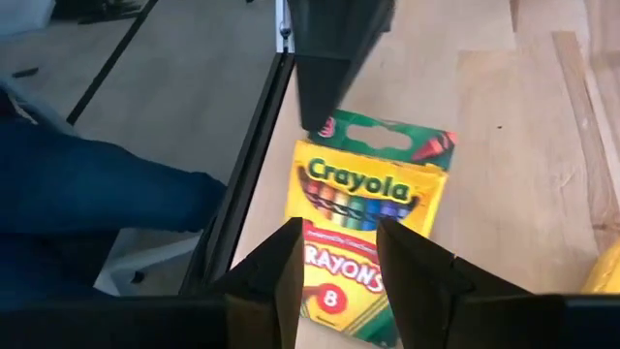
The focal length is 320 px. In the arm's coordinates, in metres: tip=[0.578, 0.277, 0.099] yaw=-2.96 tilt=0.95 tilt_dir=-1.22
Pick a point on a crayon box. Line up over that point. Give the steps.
Crayon box: at (366, 228)
Where the gripper would land: (360, 268)
Error right in the picture: about 0.005 m
Error up in the picture: about 0.015 m
Picture right, in the arm's axes = (cos(yaw), sin(yaw)) = (cos(-2.96), sin(-2.96)) = (-0.984, -0.181)
Picture up, in the arm's axes = (-sin(yaw), cos(yaw)) = (0.181, -0.984)
Move = error right * picture right + error up * picture up = 0.005 * (-0.984, -0.181) + 0.015 * (0.181, -0.984) = (-0.002, -0.016) m
New position = tip + move = (0.578, 0.277) + (-0.002, -0.016) = (0.576, 0.261) m
Length of the move = sqrt((-0.002)^2 + (-0.016)^2) = 0.016 m
Already lined up (within 0.02 m)? 0.016 < 0.02, so yes
